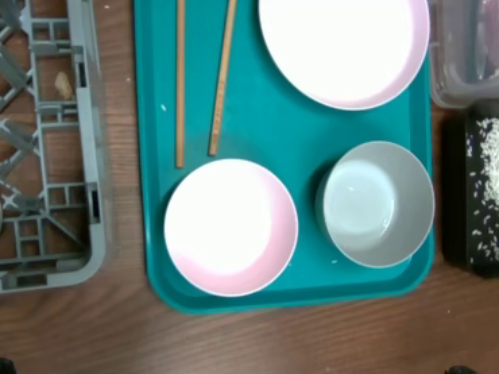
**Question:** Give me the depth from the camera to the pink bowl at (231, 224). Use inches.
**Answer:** 16.2 in.

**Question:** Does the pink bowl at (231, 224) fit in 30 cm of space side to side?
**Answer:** Yes.

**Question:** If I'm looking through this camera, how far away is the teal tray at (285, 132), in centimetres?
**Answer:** 44.0 cm.

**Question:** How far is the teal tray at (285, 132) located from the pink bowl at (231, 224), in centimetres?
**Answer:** 11.0 cm.

